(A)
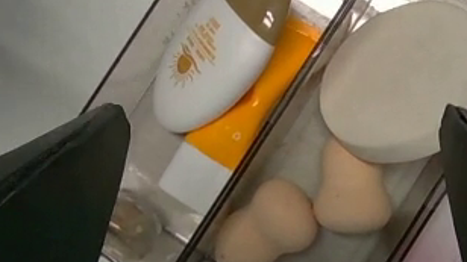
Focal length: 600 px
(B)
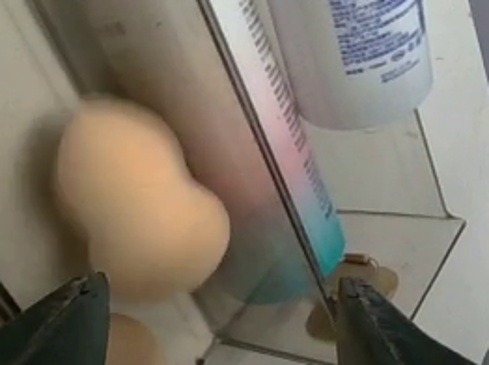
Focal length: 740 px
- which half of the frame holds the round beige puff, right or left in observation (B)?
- left
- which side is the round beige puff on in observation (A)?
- right
